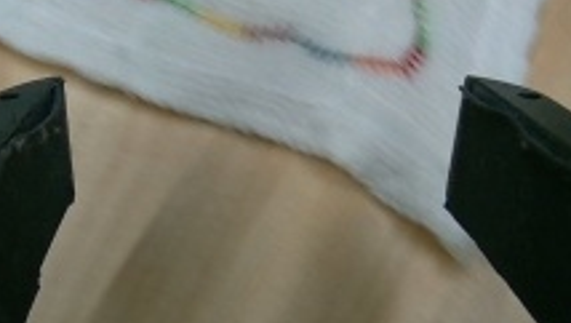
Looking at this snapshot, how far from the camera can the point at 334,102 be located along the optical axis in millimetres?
142

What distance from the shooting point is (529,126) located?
8.5 centimetres

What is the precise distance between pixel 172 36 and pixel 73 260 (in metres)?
0.060

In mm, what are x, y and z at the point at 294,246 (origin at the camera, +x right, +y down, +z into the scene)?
(2, 18, 127)

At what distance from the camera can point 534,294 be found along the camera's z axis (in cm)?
8.6

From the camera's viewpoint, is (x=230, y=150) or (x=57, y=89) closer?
(x=57, y=89)

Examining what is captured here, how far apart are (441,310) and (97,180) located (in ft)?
0.259

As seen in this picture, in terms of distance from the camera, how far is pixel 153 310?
11.9 cm

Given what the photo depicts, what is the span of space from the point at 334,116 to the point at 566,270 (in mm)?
70

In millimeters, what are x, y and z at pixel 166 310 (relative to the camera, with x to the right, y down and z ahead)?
(-25, 31, 119)

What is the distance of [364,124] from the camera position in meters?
0.140

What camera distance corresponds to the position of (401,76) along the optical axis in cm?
14.7

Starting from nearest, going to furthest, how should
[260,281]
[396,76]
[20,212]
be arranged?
[20,212] → [260,281] → [396,76]

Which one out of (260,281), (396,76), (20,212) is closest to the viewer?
(20,212)

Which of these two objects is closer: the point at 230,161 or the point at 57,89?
the point at 57,89

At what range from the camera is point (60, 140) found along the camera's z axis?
89 mm

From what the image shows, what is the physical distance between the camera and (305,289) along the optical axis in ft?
0.407

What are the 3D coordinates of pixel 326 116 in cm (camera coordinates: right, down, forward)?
(0.9, -1.1, 14.0)

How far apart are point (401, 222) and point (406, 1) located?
0.200ft

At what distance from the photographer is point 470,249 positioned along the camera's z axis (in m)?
0.132

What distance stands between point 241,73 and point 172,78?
17 mm
